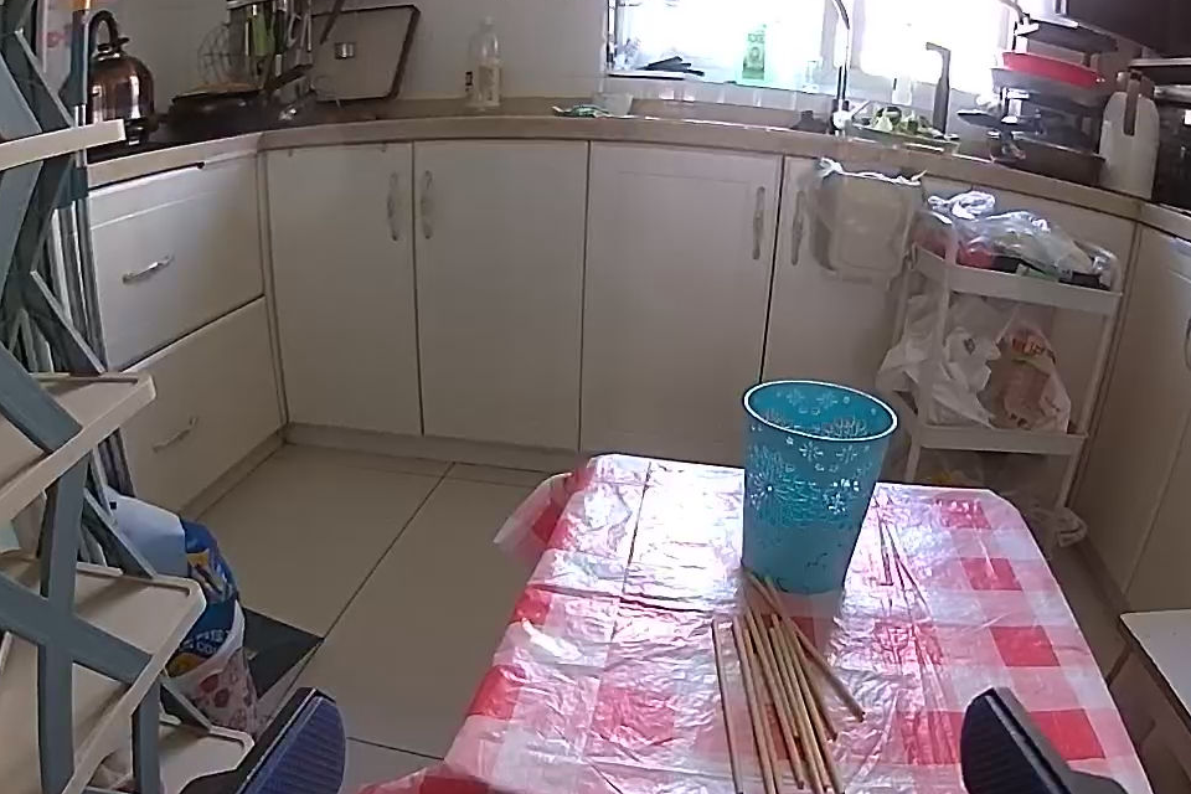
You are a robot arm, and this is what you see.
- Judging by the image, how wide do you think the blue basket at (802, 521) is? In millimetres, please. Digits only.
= 110
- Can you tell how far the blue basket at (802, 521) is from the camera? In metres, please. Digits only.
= 0.635
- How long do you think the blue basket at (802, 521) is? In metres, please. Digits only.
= 0.192
